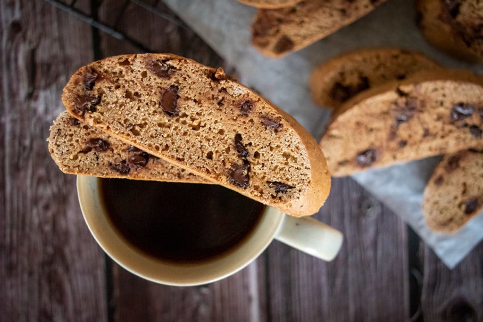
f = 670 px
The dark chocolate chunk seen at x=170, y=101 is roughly 0.7 cm across.
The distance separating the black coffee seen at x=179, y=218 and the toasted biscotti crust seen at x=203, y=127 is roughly 4.9 cm.
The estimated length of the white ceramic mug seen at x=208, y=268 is 10.7 cm.
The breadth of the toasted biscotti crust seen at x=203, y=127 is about 4.1 cm.
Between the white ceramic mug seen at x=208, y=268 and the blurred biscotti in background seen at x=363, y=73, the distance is 12.8 cm.
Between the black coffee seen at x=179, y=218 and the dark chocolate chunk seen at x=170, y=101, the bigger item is the black coffee.
